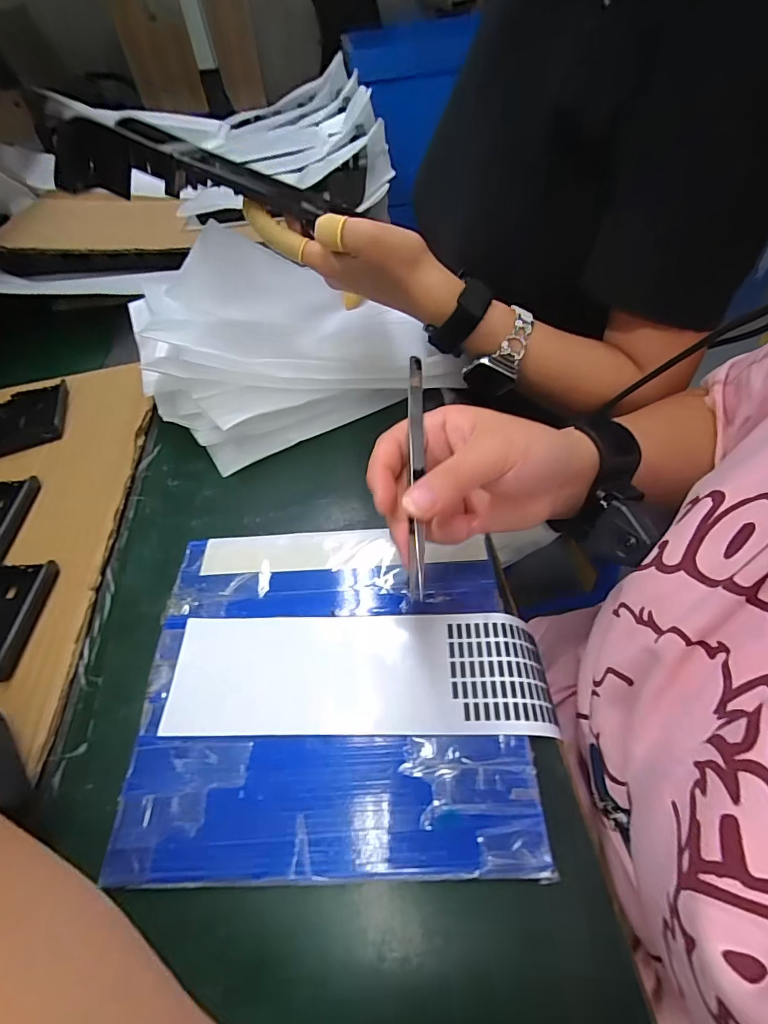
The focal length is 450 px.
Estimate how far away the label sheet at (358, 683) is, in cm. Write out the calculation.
Opposite edges: (173, 675), (544, 675)
True span across the view ~ 20.7 cm
Span in the image = 544 - 173 = 371 px
Depth = focal length * true span / span in the image = 450 * 20.7 / 371 = 25.1 cm
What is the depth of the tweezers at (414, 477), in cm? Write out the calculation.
Opposite edges: (416, 357), (416, 601)
True span across the view ~ 12.8 cm
Span in the image = 601 - 357 = 244 px
Depth = focal length * true span / span in the image = 450 * 12.8 / 244 = 23.6 cm
